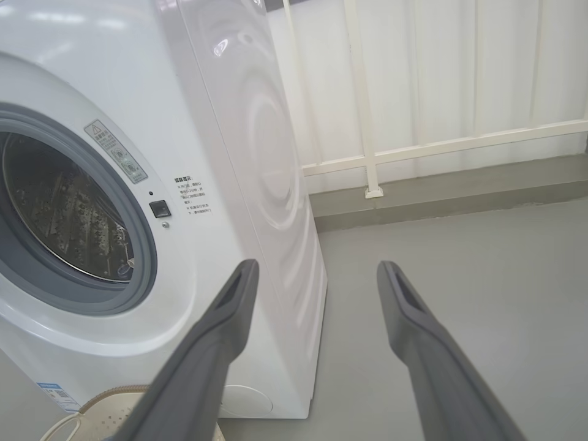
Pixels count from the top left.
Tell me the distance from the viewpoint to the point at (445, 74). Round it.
I'd say 107 cm.
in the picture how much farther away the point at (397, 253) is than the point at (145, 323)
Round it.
Roughly 47 cm farther from the camera.
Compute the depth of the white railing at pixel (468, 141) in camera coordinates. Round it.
Roughly 113 cm.
